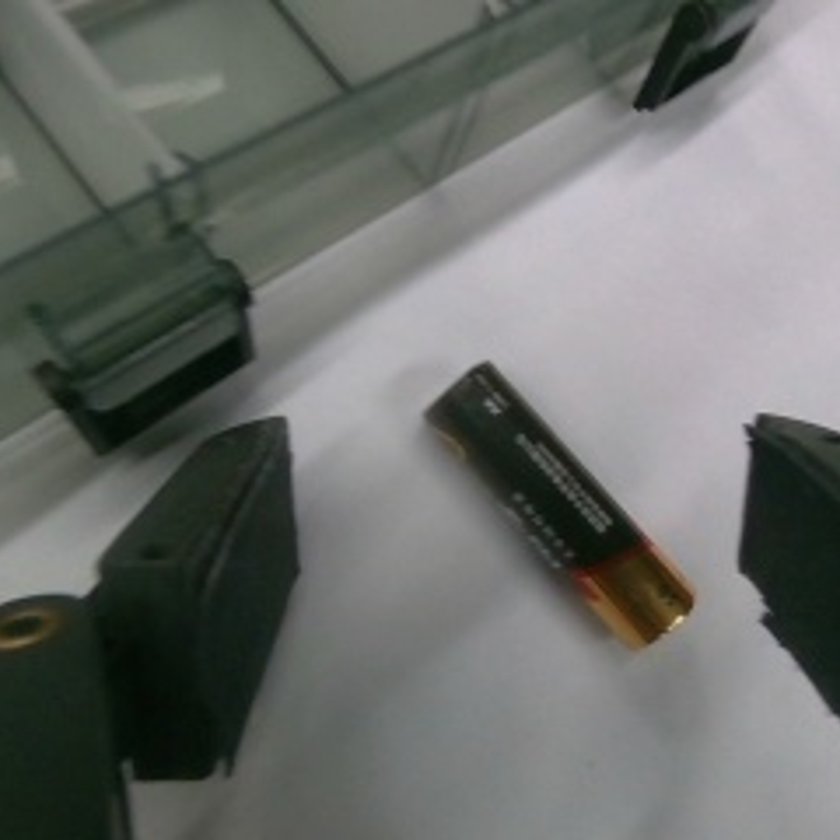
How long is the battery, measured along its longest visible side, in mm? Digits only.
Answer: 49
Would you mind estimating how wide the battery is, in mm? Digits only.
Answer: 14
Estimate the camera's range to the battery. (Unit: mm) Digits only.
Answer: 114
